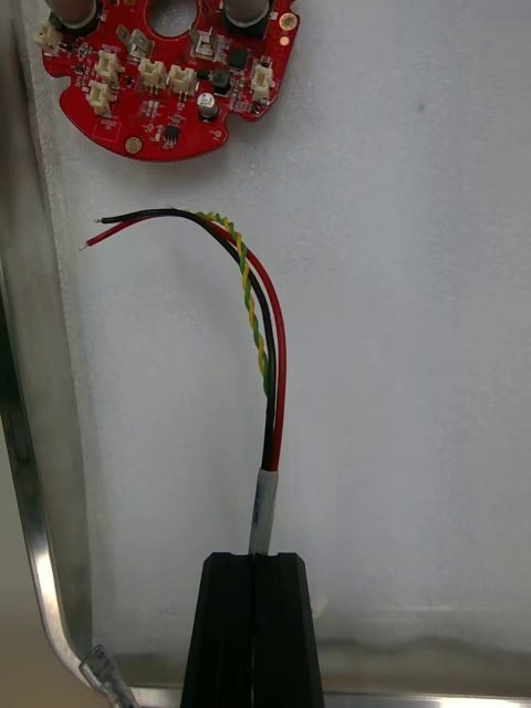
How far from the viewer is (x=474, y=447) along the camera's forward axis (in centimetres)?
17.0

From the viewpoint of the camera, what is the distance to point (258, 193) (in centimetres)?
16.7

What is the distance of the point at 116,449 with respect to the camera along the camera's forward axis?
190 millimetres

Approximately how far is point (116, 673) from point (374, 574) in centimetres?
11.6

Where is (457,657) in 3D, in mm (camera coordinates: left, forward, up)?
(-80, 170, -120)

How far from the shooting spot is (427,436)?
171 millimetres

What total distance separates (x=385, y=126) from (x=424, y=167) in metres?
0.020

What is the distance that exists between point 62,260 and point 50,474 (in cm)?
8.8

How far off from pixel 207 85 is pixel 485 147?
101 millimetres

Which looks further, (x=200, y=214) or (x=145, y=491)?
(x=145, y=491)

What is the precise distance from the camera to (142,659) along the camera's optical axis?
185mm

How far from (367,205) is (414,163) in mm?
22

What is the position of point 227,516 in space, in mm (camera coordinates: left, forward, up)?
(12, 187, -70)

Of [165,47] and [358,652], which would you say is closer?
[165,47]

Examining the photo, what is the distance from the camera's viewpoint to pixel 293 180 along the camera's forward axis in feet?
0.540

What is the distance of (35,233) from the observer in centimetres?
17.4

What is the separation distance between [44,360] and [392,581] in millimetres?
170

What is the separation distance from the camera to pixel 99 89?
0.496ft

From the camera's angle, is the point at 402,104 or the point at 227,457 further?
the point at 227,457

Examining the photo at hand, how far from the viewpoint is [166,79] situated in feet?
0.499

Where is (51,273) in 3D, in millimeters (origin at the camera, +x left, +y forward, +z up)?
(85, 180, 33)
